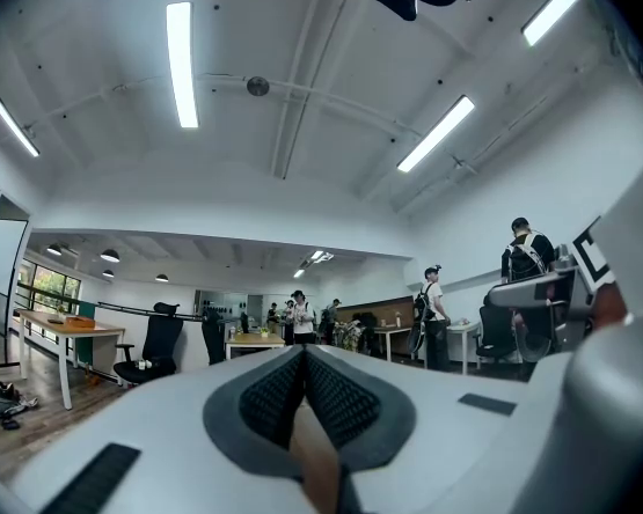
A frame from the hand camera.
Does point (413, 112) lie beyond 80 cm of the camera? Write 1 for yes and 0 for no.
1
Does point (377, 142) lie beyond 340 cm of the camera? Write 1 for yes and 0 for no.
0
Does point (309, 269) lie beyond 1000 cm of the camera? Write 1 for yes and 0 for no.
0
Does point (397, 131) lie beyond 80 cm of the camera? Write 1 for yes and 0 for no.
1
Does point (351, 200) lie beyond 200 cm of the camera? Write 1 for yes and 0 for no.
1
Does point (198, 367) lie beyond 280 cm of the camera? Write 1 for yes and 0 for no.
0
